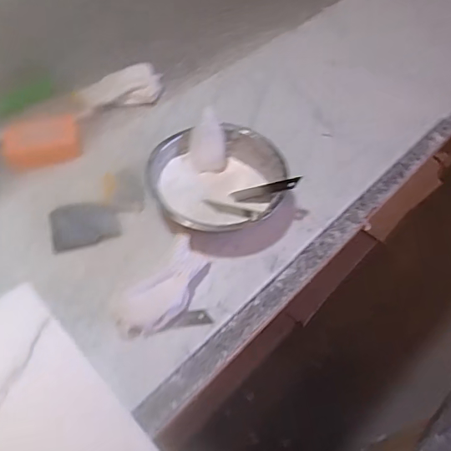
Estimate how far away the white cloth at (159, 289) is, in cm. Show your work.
Edge pixels: (201, 254), (123, 334)
True size: about 12.0 cm
Size in pixels = sqrt((201 - 123)^2 + (334 - 254)^2) = 112 px
Focal length: about 470 px
Distance = focal length * true size / size in pixels = 470 * 12.0 / 112 = 50.4 cm
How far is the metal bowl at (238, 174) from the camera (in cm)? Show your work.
Edge pixels: (144, 176), (289, 176)
True size: about 17.8 cm
Size in pixels = 289 - 144 = 145 px
Distance = focal length * true size / size in pixels = 470 * 17.8 / 145 = 57.7 cm
